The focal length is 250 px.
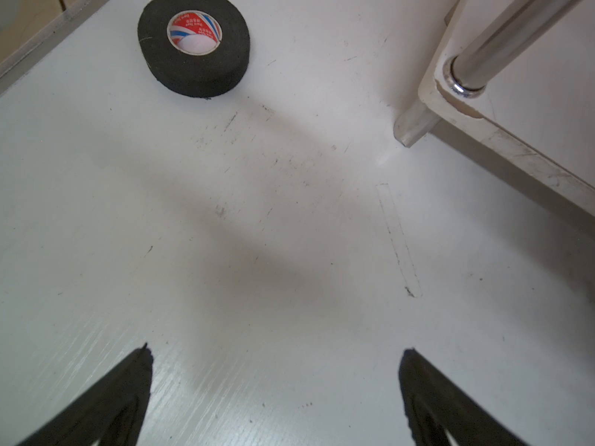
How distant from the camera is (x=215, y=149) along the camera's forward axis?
195 mm

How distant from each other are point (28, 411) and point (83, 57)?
238 mm

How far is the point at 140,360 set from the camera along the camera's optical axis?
3.28 inches

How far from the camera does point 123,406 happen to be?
74mm

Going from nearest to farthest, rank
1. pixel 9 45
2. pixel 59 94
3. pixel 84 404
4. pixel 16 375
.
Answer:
pixel 84 404
pixel 16 375
pixel 59 94
pixel 9 45

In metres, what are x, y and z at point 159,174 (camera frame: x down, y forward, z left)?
(-0.034, 0.180, 0.105)

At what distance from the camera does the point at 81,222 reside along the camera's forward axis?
16.1 cm

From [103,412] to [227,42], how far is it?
9.11 inches

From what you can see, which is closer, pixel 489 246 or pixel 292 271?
pixel 292 271

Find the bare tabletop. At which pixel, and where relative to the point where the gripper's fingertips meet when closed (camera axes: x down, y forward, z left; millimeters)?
(267, 231), offset (-44, 94, 15)

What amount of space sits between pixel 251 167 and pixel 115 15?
17.6cm

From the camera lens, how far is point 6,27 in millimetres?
203

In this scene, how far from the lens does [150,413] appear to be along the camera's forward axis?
14.6 cm

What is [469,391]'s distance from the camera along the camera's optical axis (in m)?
0.196

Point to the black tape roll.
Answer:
[194, 48]

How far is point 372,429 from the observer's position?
0.573 ft

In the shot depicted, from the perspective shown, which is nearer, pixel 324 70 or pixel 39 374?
pixel 39 374

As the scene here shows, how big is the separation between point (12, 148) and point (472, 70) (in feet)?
1.026

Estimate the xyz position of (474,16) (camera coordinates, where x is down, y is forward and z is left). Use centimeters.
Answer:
(-14.2, 19.5, -12.8)
